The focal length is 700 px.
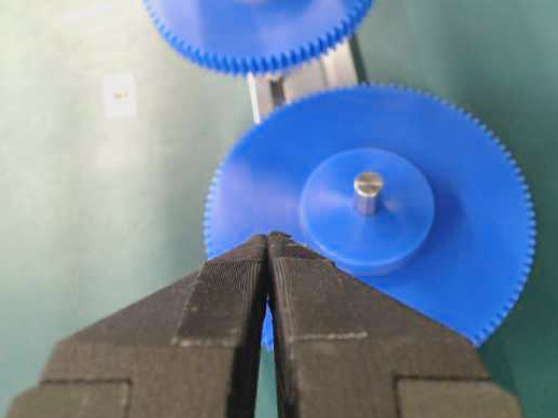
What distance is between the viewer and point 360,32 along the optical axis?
0.419 meters

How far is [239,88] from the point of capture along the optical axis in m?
0.406

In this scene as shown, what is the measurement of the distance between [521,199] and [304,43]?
118mm

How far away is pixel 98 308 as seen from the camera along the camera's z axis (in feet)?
1.148

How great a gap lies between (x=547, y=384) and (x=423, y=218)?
10.1 cm

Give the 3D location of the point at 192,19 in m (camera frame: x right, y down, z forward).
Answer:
(-0.035, -0.076, 0.283)

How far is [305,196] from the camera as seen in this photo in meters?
0.306

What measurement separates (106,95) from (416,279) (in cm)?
21.9

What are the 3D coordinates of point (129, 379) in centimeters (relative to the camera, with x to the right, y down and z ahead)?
(-1.7, 2.0, 8.1)

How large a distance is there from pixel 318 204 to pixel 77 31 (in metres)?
0.220

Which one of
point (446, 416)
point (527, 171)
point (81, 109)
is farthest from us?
point (81, 109)

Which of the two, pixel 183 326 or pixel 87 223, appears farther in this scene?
pixel 87 223

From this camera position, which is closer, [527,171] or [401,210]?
[401,210]

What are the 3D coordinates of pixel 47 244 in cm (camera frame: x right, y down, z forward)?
(-12.2, 1.8, 36.9)

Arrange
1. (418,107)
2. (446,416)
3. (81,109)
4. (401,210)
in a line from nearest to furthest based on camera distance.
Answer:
(446,416) → (401,210) → (418,107) → (81,109)

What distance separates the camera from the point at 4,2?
45.0 cm

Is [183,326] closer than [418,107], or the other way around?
[183,326]

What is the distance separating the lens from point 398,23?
16.54 inches

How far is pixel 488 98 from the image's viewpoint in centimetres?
39.2

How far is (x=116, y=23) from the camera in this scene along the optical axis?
436 millimetres

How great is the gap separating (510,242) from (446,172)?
42 mm

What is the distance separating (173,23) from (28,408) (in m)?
0.230

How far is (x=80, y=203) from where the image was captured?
14.92 inches
